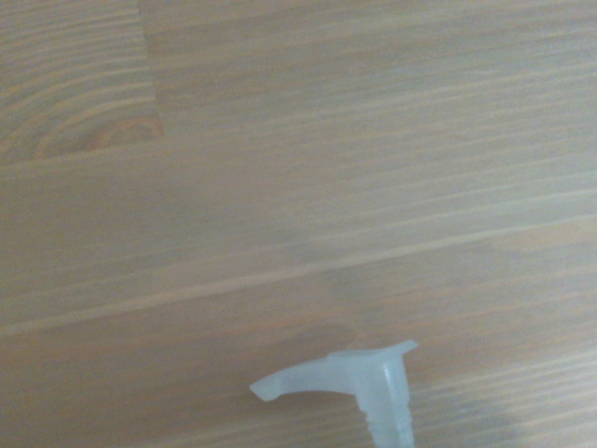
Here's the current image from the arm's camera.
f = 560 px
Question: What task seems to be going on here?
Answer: Unclear from this view

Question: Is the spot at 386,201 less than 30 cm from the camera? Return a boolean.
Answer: True

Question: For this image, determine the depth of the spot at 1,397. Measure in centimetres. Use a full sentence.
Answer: Seen from the camera, the spot at 1,397 lies at a depth of 15 cm.

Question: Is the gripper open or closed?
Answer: I can't tell, because no gripper fingers are clearly visible in the photo.

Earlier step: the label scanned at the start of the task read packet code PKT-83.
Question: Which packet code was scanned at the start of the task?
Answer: The packet code scanned was PKT-83.

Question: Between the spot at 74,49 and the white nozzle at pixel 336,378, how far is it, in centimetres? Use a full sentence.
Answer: The 3D distance between the white nozzle at pixel 336,378 and the spot at 74,49 comes to 12 cm.

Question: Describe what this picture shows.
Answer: A translucent white plastic piece that looks like a pump nozzle is at the bottom of the view, in front of a surface of brownish wood planks.

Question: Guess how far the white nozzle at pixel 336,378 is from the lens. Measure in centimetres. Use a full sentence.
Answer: In this image, the depth of the white nozzle at pixel 336,378 is roughly 15 cm.

